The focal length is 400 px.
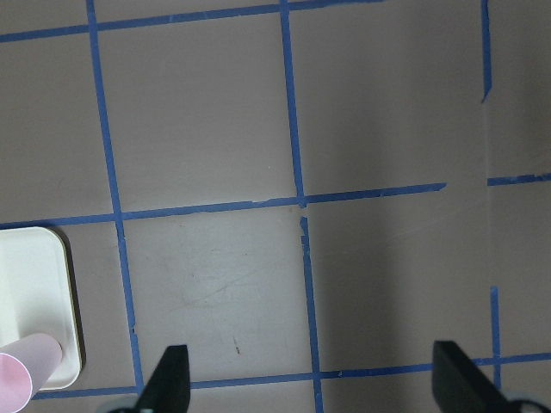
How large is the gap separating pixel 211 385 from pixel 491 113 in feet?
1.678

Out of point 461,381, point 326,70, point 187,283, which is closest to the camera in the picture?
point 461,381

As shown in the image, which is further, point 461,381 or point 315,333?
point 315,333

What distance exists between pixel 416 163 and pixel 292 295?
23.5 centimetres

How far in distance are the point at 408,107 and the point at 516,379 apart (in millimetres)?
392

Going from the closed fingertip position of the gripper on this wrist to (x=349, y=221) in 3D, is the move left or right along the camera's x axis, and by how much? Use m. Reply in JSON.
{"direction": "right", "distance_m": 0.080}

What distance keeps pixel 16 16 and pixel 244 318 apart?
0.484 metres

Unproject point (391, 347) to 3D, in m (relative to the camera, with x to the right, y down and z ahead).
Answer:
(0.152, 0.186, 0.534)

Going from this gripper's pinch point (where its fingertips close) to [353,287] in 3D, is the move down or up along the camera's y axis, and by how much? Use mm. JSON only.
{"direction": "down", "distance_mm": 48}

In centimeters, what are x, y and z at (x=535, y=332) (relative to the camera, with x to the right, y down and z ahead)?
(34.2, 16.5, 52.7)

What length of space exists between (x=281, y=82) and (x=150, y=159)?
7.66 inches

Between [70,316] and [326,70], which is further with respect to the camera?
[70,316]

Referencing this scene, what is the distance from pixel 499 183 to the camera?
0.508 metres

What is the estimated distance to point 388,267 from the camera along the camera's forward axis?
1.715ft

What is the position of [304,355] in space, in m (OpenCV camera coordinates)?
(0.036, 0.199, 0.538)

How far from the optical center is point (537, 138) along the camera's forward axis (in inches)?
19.74

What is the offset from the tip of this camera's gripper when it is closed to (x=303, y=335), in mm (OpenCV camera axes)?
(22, 113, 375)

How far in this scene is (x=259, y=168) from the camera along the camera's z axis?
1.684 feet

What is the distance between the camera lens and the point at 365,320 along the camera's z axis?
531mm

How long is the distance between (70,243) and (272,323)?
0.948 feet

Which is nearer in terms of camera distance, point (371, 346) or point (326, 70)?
point (326, 70)

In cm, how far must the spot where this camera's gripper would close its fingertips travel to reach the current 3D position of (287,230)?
36.2

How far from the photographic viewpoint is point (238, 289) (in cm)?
53.0

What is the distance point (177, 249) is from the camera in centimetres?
52.7

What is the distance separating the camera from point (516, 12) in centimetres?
48.6

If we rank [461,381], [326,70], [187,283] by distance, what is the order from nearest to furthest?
[461,381]
[326,70]
[187,283]

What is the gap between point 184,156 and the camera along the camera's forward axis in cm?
51.4
